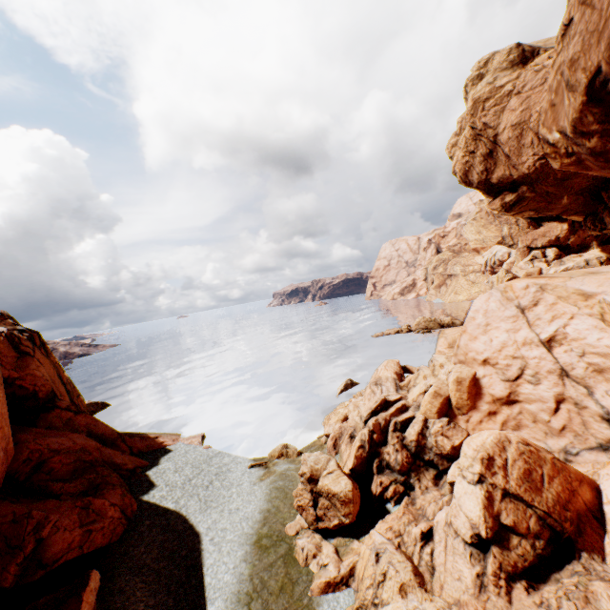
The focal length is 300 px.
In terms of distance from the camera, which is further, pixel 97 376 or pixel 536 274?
pixel 97 376

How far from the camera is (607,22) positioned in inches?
322

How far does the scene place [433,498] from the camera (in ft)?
45.4

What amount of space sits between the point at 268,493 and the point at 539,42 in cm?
6605

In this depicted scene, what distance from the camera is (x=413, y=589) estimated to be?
10.3m

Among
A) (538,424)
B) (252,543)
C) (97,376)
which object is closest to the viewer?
(538,424)

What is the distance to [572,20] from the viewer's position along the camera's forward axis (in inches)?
411

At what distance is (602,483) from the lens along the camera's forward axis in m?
9.80

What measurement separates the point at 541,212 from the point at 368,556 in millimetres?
45946

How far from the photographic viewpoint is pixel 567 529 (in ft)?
29.8

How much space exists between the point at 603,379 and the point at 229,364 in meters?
55.4

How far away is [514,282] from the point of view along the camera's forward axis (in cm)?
1441

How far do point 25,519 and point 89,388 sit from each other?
57658 millimetres

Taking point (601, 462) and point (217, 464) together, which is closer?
point (601, 462)

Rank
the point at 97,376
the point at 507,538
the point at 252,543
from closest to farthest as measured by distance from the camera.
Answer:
the point at 507,538 → the point at 252,543 → the point at 97,376

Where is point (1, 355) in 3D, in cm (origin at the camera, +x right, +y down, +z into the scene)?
(-2182, 367, 2192)

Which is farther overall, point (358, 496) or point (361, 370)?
point (361, 370)

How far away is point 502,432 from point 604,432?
4.66 m

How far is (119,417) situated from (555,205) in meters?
61.3

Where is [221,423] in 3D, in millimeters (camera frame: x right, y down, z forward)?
(-8660, 12322, 31672)

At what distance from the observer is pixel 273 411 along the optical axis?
1280 inches

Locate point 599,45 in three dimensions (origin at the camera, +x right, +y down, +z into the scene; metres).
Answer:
(7.98, -7.03, 8.25)

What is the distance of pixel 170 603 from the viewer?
11.6m
